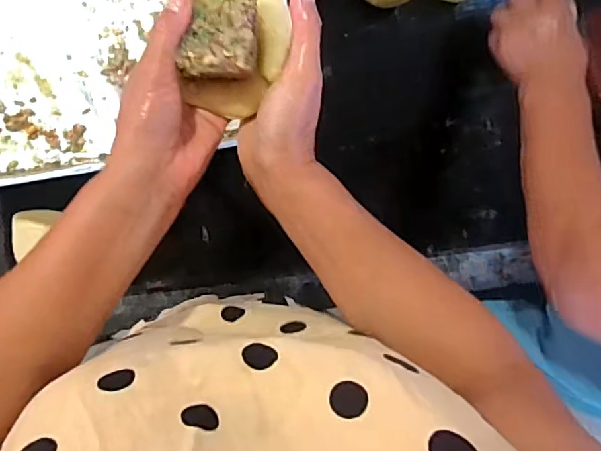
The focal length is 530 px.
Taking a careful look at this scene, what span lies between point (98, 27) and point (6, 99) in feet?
0.427

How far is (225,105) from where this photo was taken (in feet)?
1.210

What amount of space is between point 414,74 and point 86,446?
575mm

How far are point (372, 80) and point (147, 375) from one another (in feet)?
1.615

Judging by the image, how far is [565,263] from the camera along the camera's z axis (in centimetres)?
49.9

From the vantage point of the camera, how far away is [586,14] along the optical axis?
72.1 centimetres

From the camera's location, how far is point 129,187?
12.67 inches

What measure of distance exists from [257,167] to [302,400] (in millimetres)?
149

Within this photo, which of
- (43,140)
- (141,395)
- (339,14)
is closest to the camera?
(141,395)

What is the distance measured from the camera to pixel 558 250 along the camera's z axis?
50.5 cm

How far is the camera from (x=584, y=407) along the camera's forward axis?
1.910ft

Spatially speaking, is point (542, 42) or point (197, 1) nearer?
point (197, 1)

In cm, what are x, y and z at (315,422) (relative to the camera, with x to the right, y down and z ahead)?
(0.5, 9.5, 27.6)

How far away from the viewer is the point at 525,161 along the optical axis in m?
0.566

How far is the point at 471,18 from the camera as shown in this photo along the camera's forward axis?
67.4 centimetres

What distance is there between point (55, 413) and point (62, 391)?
0.052 feet

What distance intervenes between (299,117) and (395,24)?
396 millimetres

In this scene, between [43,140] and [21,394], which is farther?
[43,140]

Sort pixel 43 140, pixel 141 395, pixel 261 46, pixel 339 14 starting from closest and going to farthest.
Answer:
pixel 141 395 → pixel 261 46 → pixel 43 140 → pixel 339 14

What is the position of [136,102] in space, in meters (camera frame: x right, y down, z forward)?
(-0.103, -0.077, 0.316)

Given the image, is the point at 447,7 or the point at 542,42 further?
the point at 447,7

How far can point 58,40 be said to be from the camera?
560mm

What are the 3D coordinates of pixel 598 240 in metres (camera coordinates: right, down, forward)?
(0.244, 0.008, 0.478)
